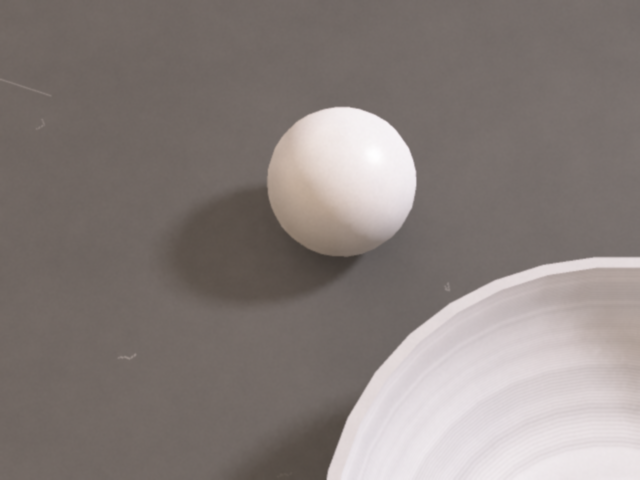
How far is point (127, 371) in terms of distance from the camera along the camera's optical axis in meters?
0.293

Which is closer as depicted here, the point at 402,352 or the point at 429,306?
the point at 402,352

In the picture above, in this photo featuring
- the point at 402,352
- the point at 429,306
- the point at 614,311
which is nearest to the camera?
the point at 402,352

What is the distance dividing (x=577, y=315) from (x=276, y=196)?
87 millimetres

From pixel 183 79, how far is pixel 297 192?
8.9 cm

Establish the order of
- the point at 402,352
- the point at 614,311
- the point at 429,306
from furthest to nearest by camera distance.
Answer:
the point at 429,306, the point at 614,311, the point at 402,352

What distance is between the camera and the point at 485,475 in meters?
0.269

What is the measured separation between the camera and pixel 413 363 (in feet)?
0.833

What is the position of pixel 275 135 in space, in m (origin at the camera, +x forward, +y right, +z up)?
(0.343, -0.014, 0.033)

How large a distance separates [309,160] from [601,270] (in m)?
0.081

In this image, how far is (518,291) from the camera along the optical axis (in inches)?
10.35

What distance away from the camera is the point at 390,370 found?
0.247 metres

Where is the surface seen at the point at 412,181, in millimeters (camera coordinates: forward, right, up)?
(297, 26, 16)

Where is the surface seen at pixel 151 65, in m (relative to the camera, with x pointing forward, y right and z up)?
(0.360, -0.057, 0.059)

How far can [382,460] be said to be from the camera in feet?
0.828

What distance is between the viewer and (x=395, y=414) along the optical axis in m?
0.255

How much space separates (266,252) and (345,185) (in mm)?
43

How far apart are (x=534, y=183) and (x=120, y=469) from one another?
0.499ft

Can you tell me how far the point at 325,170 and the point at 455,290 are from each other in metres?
0.056

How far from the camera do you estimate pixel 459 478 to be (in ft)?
0.873

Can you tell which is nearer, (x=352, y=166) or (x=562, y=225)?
(x=352, y=166)

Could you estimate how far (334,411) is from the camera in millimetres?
287
